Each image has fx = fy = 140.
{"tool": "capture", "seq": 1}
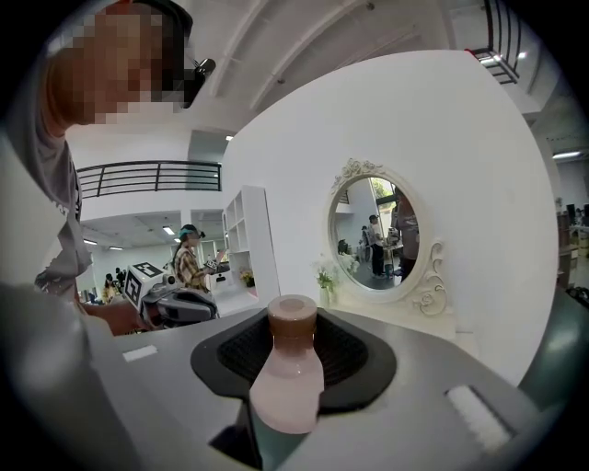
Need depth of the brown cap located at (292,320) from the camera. The distance between the lens and the brown cap located at (292,320) is 79mm.
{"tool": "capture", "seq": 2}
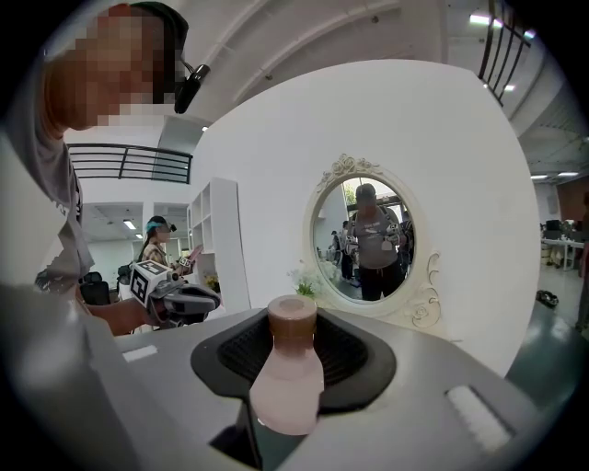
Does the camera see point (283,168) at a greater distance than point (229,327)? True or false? True
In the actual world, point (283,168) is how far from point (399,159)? Measured point to point, point (283,168) and point (399,159) are 657mm apart.
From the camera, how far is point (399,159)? Measured from the camera, point (399,159) is 436mm away.
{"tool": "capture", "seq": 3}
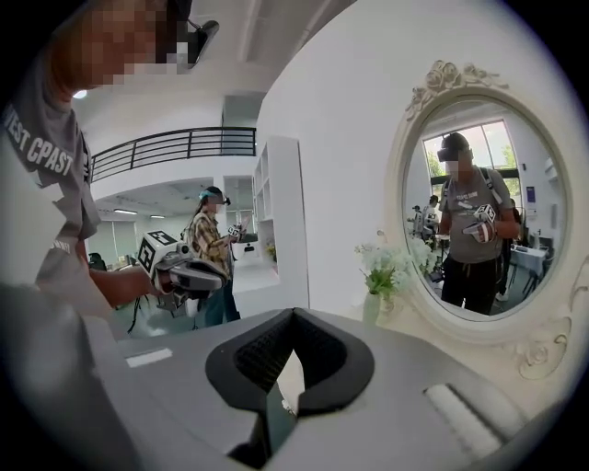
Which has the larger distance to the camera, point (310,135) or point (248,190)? When point (310,135) and point (248,190) are compared by camera distance, the farther is point (248,190).
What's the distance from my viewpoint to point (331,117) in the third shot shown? The depth at point (331,117) in the third shot shown is 608mm.
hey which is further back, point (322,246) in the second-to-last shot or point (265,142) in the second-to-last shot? Seen from the camera, of point (322,246) in the second-to-last shot and point (265,142) in the second-to-last shot the further one is point (265,142) in the second-to-last shot.
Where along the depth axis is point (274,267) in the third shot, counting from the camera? The z-distance from the camera to point (274,267) in the third shot is 1458mm.
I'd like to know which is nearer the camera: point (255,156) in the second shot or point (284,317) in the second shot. Of point (284,317) in the second shot and point (255,156) in the second shot, the one nearer the lens is point (284,317) in the second shot.
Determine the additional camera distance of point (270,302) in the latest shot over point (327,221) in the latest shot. Behind point (327,221) in the latest shot, at a greater camera distance, sits point (270,302) in the latest shot, by 242mm.
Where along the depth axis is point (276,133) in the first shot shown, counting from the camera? The distance from the camera to point (276,133) in the first shot shown is 1194mm.
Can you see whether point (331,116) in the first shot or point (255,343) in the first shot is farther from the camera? Of point (331,116) in the first shot and point (255,343) in the first shot, the one farther from the camera is point (331,116) in the first shot.
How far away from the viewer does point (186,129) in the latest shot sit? In camera coordinates, point (186,129) in the latest shot has a depth of 2230mm.
